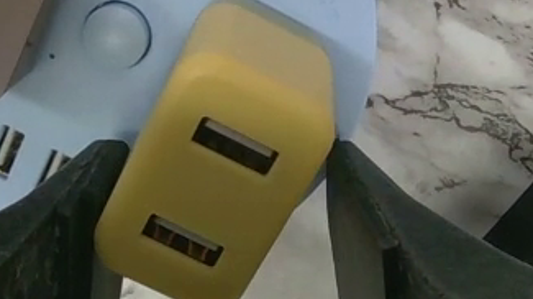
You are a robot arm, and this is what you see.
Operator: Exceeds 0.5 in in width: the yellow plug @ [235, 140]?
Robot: Yes
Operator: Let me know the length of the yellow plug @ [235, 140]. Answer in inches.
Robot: Roughly 2.0 in
